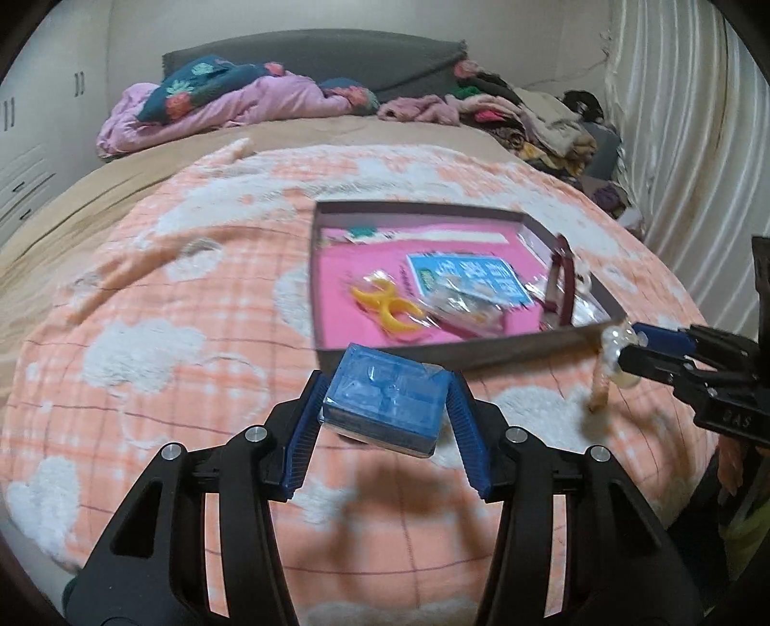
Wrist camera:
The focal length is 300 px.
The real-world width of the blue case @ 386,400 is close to 0.040 m.
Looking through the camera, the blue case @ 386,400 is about 0.097 m away.
